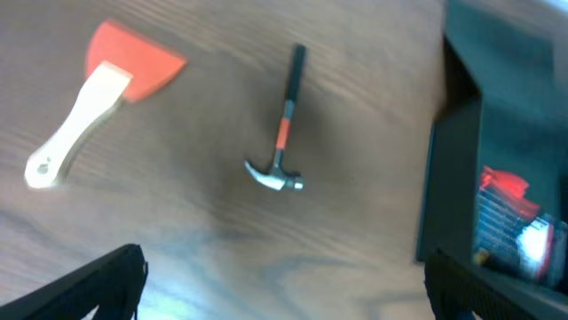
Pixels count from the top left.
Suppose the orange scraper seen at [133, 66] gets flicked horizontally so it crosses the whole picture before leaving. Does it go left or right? right
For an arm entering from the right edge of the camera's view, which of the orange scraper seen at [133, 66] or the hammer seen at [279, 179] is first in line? the hammer
